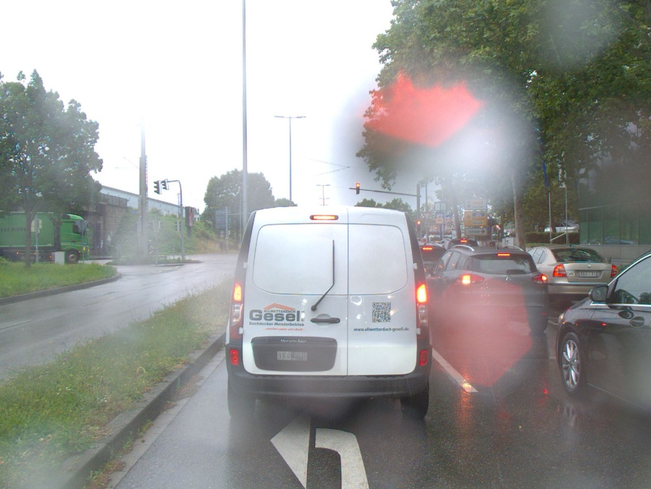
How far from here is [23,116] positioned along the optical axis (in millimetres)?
31053

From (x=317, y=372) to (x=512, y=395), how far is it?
6.76m

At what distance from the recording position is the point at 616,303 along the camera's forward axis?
6.04m

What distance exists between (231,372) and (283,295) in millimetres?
702

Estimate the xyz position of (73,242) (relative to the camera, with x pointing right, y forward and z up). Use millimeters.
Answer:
(-19374, 53160, 115)

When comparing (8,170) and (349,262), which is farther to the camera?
(8,170)

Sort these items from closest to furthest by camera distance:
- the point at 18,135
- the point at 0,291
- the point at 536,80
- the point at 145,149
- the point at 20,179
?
the point at 536,80
the point at 0,291
the point at 18,135
the point at 20,179
the point at 145,149

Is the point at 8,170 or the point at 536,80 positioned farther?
the point at 8,170

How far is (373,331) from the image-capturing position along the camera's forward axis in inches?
215

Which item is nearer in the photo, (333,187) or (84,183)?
(333,187)

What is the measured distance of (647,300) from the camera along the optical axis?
5772mm

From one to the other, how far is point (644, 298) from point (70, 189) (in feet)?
98.8

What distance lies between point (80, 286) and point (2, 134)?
27.4 ft

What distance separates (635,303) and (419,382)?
2048 mm

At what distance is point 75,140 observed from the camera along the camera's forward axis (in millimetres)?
31784

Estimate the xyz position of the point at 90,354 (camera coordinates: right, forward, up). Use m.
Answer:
(-2.85, 8.39, -1.27)

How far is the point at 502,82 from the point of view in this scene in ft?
60.9

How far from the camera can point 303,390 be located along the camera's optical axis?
5.38m

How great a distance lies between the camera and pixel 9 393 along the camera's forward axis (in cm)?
630

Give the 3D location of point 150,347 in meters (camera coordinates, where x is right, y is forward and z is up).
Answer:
(-2.08, 8.22, -1.17)

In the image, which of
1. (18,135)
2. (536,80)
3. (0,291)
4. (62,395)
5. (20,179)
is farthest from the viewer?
(20,179)

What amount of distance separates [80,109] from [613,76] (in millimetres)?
23755

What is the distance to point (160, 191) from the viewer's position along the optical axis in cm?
6053
